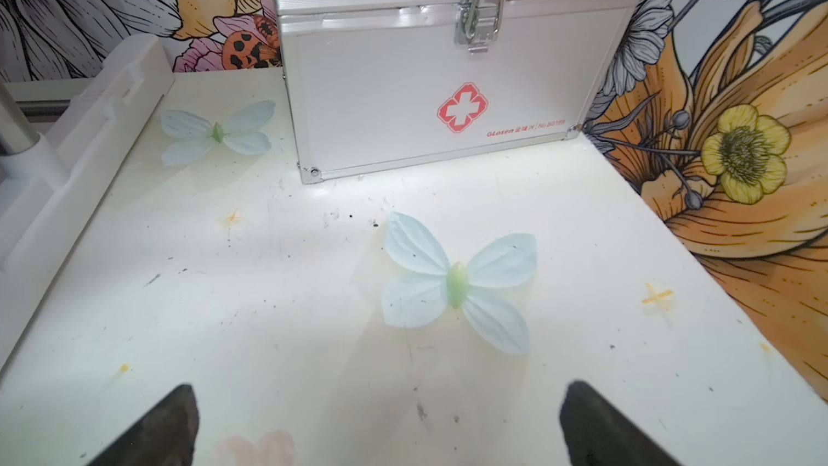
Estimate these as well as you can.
what move, relative to the hand itself, reaches the first-aid case near column 433, row 31
Answer in centimeters.
Answer:
Right: 3.2 cm, up: 6.6 cm, forward: 19.2 cm
